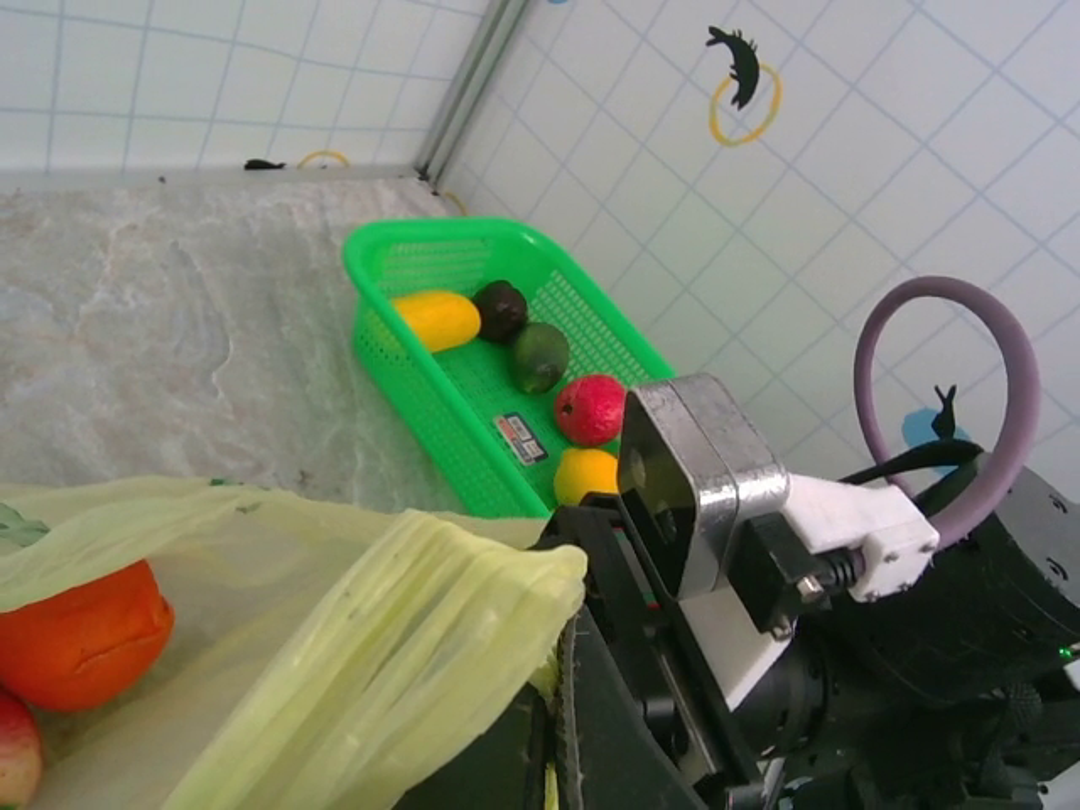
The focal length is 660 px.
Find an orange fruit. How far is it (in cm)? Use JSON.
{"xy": [85, 642], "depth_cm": 28.9}
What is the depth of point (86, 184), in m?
0.540
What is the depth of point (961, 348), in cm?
62.2
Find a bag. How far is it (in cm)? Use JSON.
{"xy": [350, 642], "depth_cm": 9.2}
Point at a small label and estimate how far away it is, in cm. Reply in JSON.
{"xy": [512, 426], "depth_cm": 61.3}
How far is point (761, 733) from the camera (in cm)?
19.4
